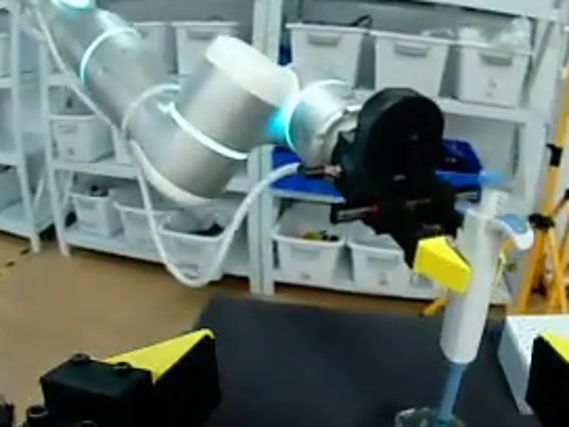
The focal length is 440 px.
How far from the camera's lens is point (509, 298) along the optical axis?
5.972ft

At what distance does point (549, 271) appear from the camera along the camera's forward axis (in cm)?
195.7

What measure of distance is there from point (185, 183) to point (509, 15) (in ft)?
6.10

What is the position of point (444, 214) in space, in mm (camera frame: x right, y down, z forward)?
(124, 1, 330)

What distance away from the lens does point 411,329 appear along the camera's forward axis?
2.040 feet

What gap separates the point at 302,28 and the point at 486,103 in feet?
2.46

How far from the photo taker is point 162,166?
0.44m

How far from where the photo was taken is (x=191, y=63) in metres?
1.78

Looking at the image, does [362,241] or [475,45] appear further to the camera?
[362,241]

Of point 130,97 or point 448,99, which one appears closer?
point 130,97

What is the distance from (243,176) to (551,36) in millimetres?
1540

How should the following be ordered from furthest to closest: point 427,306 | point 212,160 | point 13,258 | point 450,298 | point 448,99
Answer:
point 13,258 → point 427,306 → point 448,99 → point 212,160 → point 450,298

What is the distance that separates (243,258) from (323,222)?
41.0cm

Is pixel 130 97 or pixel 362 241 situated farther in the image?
pixel 362 241

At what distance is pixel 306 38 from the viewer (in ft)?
5.00

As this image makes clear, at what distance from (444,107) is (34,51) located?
7.582 feet

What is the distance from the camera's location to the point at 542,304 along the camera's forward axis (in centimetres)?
189.2

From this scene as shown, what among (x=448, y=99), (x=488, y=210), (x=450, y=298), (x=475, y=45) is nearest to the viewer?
(x=488, y=210)

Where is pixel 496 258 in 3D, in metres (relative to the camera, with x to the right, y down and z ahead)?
(0.132, 0.030, 0.255)

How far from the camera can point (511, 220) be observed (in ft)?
0.79

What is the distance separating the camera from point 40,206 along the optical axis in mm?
2388

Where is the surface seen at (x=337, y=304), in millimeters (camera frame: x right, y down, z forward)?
(226, 401, 1911)

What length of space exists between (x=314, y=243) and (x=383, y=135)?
154.5cm
